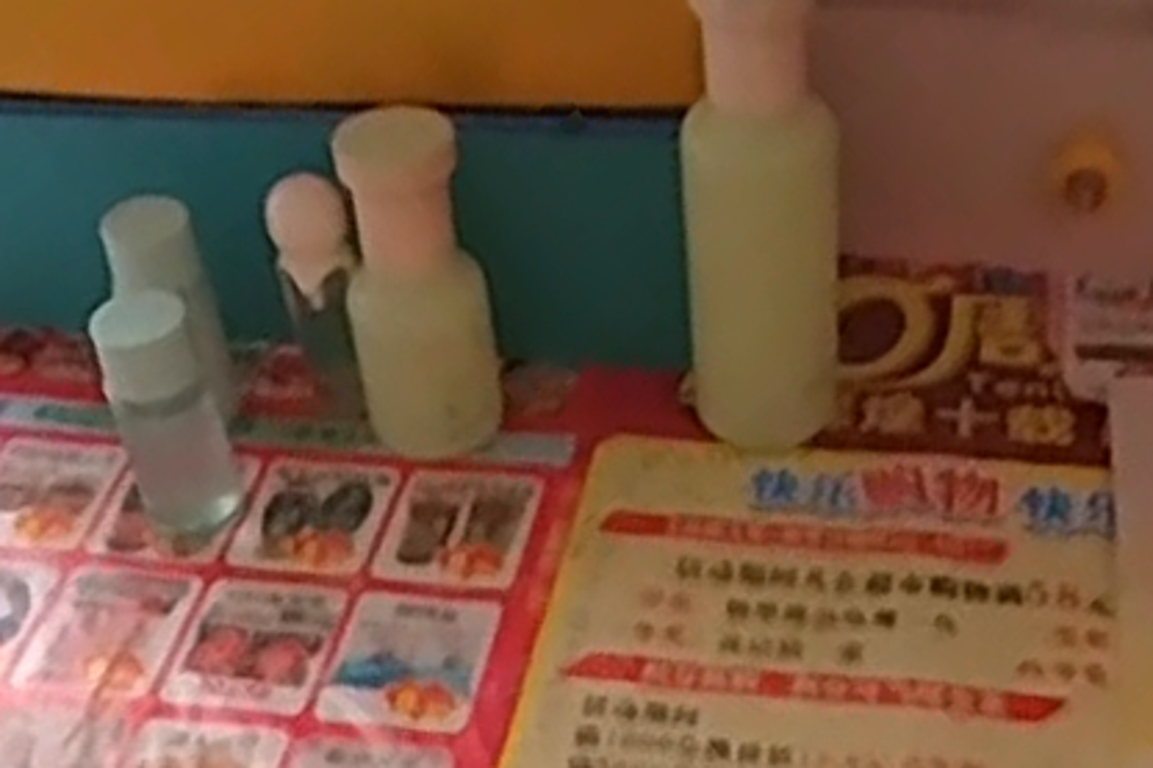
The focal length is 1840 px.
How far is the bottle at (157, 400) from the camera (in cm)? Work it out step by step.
Edges: (126, 294), (208, 539)
Physical size ≈ 7.5 cm
Size in pixels = √((208 − 126)² + (539 − 294)²) = 258 px
Depth = focal length × physical size / size in pixels = 1840 × 7.5 / 258 = 53.5 cm
